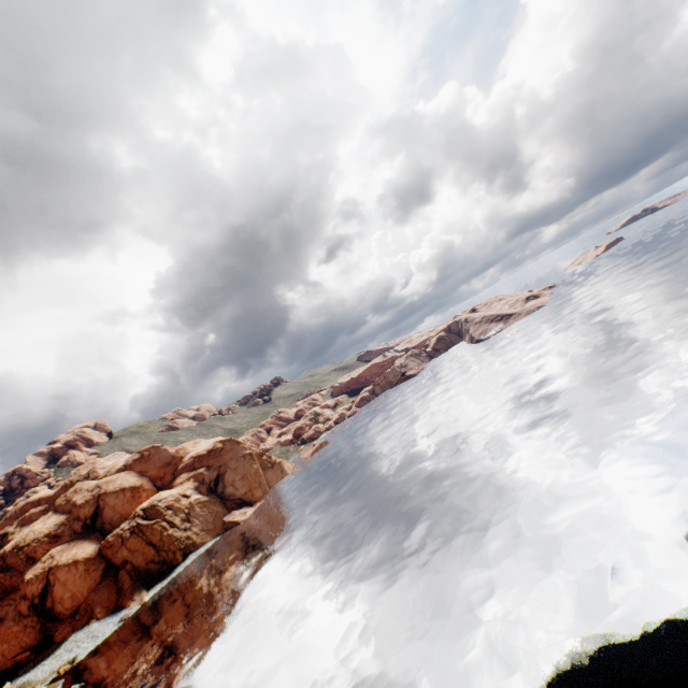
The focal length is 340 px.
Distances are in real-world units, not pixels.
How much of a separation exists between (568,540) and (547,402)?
28.2 m

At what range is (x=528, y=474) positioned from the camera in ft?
124

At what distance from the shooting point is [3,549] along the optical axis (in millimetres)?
79312

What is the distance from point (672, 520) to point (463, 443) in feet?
102

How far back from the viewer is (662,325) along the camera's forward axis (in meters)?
54.2

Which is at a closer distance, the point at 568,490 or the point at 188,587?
the point at 568,490

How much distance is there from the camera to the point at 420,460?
190 feet

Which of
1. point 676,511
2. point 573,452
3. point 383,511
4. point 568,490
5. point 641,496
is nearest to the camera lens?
point 676,511

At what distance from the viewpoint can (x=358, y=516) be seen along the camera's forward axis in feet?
169

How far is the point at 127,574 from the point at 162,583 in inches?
337

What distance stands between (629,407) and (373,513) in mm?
34588

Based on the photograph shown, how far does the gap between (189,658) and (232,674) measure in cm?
1120

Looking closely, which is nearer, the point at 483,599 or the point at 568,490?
the point at 483,599

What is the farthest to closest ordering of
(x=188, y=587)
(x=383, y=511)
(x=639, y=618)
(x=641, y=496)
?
(x=188, y=587) > (x=383, y=511) > (x=641, y=496) > (x=639, y=618)

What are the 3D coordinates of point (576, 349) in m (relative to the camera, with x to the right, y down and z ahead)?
(44.10, 1.12, 65.19)

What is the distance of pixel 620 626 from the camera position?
19.8 m

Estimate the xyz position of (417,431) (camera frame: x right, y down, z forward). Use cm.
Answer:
(1555, 1850, 7262)

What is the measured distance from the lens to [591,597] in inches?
875

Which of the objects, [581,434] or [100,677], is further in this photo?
[100,677]

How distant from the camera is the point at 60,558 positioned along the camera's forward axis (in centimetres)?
7588

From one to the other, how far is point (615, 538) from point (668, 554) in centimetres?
327

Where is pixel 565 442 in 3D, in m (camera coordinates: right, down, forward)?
(25.53, 11.31, 39.56)

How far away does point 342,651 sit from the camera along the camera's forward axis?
2938 cm
